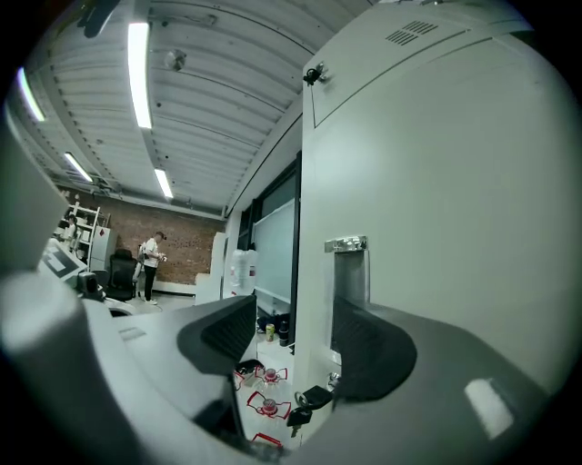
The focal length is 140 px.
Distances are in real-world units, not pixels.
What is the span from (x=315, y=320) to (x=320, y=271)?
0.161ft

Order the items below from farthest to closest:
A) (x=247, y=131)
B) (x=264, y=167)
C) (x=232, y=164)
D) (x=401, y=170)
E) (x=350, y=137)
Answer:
(x=232, y=164)
(x=264, y=167)
(x=247, y=131)
(x=350, y=137)
(x=401, y=170)

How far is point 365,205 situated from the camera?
0.325 feet

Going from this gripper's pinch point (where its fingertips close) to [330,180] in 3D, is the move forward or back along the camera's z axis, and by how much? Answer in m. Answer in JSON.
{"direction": "forward", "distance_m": 0.030}

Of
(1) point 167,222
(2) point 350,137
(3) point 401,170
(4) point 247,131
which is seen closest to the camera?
(3) point 401,170

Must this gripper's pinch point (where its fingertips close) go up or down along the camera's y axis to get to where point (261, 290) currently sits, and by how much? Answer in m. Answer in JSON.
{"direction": "down", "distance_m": 0.915}

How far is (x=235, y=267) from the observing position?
1262mm

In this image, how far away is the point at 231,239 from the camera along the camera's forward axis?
349.1cm

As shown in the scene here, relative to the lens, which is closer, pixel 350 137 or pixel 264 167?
pixel 350 137

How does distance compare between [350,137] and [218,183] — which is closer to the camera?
[350,137]

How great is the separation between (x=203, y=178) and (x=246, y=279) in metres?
2.627

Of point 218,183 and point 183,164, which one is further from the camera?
point 218,183

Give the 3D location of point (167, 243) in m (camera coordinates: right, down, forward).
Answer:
(-3.752, 0.393, 3.254)

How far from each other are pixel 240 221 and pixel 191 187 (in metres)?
1.581

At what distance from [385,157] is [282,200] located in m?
2.094

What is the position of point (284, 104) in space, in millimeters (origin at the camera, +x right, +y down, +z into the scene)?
(-102, -1446, 1241)

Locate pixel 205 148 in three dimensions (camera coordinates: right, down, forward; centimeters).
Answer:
(-142.0, -134.5, 181.6)

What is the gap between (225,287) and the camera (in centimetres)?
311.9

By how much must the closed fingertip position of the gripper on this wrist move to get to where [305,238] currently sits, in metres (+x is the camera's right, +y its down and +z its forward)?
(0.021, -0.044, 0.050)

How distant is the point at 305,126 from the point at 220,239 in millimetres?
3829

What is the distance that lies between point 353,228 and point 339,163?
0.070 m

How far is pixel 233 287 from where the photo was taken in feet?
4.039

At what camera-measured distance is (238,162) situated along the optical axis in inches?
87.62

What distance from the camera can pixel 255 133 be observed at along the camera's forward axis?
1.650 metres

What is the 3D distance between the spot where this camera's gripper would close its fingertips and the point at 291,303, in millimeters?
1252

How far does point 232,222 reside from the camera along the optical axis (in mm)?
3609

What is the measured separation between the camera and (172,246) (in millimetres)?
3309
